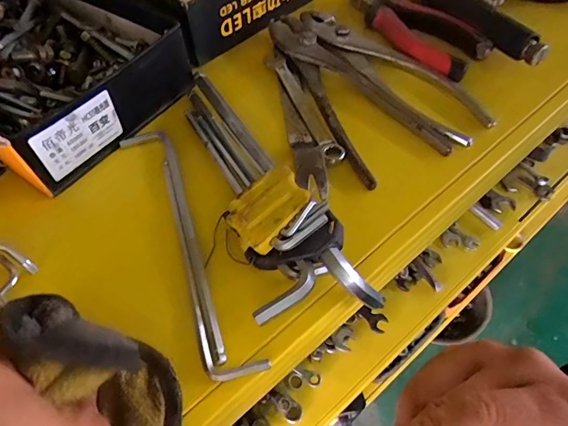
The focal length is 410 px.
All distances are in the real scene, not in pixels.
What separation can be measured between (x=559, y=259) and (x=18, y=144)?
1.910m

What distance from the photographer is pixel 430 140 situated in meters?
0.286

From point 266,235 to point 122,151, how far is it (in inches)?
5.74

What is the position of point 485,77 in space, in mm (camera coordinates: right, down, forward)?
(258, -174, 527)

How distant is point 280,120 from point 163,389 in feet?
0.665

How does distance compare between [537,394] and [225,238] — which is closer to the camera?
[537,394]

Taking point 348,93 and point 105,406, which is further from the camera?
point 348,93

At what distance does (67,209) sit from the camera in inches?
10.89

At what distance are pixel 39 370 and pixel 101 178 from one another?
161 millimetres

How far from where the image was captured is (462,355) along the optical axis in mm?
219

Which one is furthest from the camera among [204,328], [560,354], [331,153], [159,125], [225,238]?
[560,354]

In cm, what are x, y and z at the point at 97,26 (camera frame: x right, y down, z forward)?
(-17.0, -17.0, 36.8)

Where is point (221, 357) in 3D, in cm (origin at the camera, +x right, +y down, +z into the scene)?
(-3.2, 7.4, 20.8)

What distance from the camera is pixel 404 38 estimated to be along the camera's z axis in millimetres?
346

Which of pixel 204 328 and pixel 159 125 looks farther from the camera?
pixel 159 125

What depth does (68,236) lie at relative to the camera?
26.3cm

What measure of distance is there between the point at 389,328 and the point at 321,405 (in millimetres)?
179

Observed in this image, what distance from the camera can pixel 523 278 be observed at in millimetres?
1645

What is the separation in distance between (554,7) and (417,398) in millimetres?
377

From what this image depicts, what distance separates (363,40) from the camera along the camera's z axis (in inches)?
13.60

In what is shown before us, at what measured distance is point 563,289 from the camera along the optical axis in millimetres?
1650

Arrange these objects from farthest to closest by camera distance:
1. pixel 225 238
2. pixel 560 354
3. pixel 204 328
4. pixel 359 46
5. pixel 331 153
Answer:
pixel 560 354 > pixel 359 46 > pixel 331 153 > pixel 225 238 > pixel 204 328

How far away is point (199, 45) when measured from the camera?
34.0 centimetres
